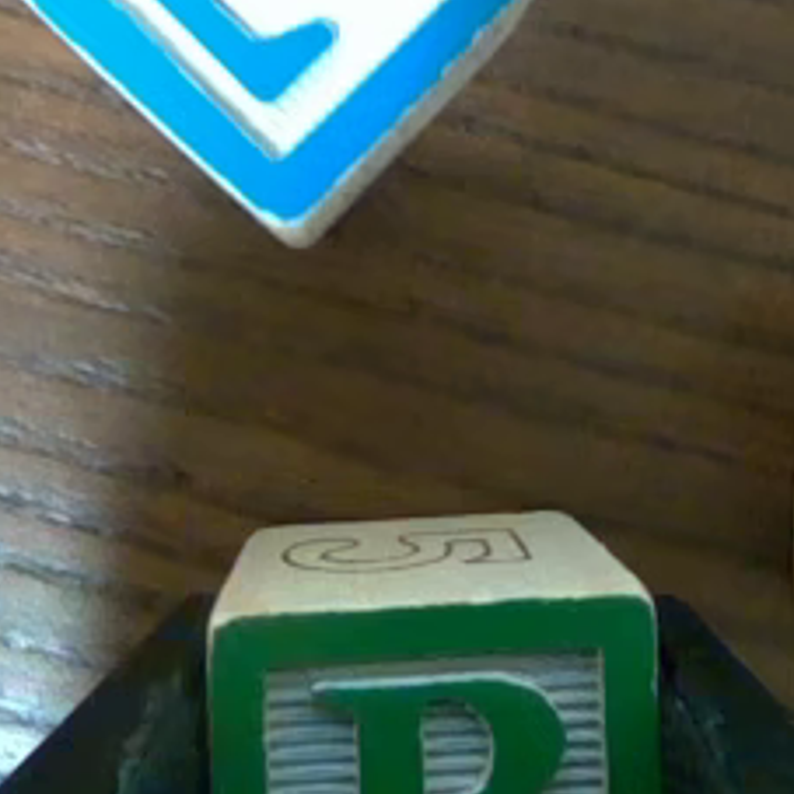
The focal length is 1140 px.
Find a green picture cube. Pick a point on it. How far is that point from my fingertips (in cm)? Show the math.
Where the fingertips would meet: pixel (406, 665), depth ≈ 9.5 cm
Green picture cube: pixel (428, 645), depth ≈ 7.6 cm
Forward = object depth - fingertip depth = 7.6 - 9.5 = -1.9 cm
Right of the fingertips ≈ 0.2 cm
Down from the fingertips ≈ -0.8 cm
Total distance = sqrt(forward^2 + right^2 + down^2) = sqrt((-1.9)^2 + 0.2^2 + (-0.8)^2) = 2.1 cm
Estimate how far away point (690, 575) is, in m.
0.107
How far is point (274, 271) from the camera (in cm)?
10.5
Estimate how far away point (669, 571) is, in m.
0.107
